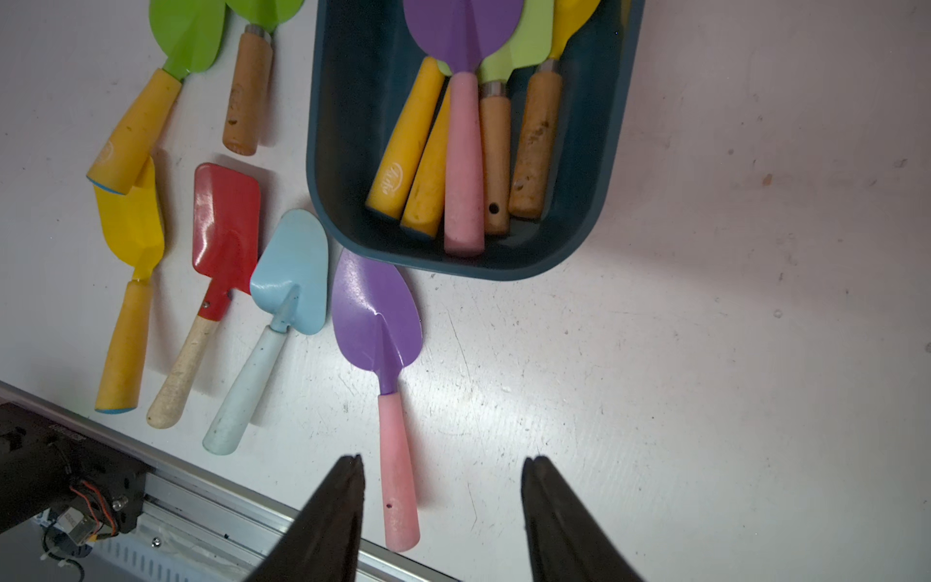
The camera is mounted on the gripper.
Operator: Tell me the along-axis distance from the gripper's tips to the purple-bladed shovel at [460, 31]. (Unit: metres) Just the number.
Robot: 0.179
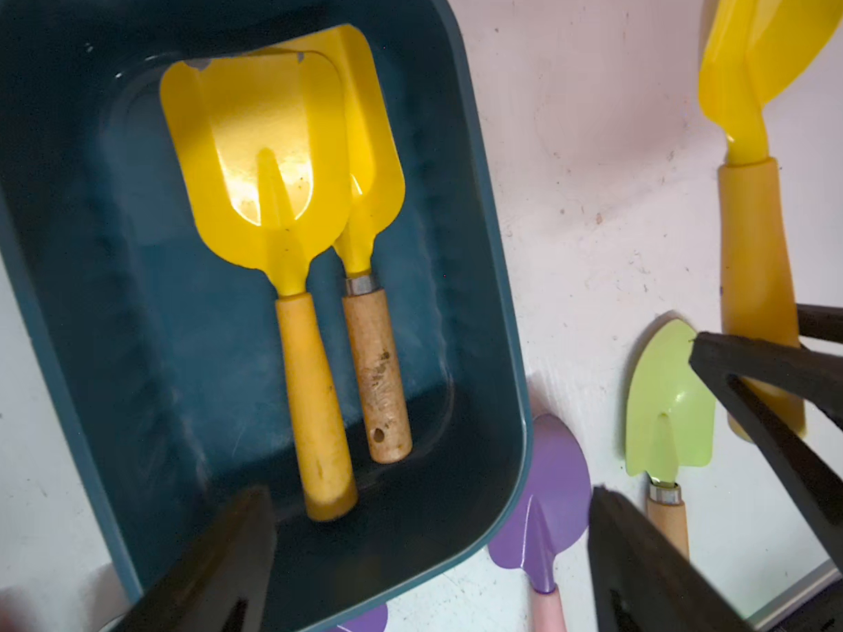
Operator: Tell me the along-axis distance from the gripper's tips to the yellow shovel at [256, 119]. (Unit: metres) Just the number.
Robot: 0.132
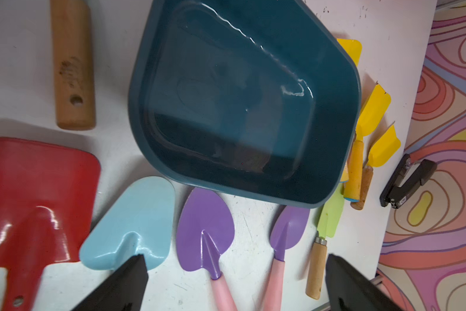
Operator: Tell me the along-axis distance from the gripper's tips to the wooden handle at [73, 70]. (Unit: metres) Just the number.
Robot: 0.072
